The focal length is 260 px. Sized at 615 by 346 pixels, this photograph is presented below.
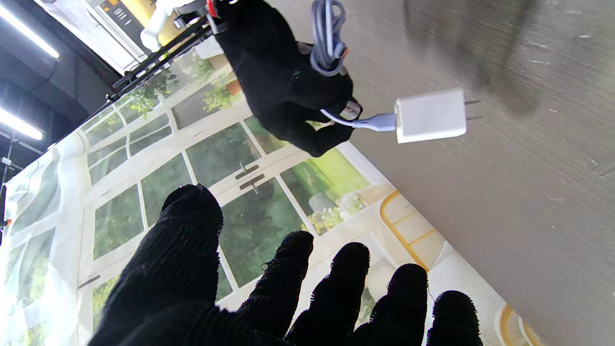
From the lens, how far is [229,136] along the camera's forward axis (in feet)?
2.64

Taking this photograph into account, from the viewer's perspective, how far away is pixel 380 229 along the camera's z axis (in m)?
0.56

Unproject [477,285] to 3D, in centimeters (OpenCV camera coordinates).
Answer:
(31.7, 18.1, 46.6)

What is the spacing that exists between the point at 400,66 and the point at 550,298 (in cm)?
32.8

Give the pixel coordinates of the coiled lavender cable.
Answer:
(327, 45)

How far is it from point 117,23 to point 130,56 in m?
0.31

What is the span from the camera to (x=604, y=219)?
18.8 cm

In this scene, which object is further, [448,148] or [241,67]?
[448,148]

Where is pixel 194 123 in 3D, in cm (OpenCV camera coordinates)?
(-35.4, -20.1, 87.7)

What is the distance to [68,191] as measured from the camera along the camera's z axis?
856 millimetres

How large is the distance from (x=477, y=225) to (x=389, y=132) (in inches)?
7.41

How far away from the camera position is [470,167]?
0.30 metres

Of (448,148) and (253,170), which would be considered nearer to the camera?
(448,148)

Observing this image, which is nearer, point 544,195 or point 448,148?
point 544,195

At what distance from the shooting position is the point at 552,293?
29.9 centimetres

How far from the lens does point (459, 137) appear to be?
28.5 centimetres

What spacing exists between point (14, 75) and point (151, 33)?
80.84 inches

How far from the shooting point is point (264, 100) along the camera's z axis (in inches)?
8.40
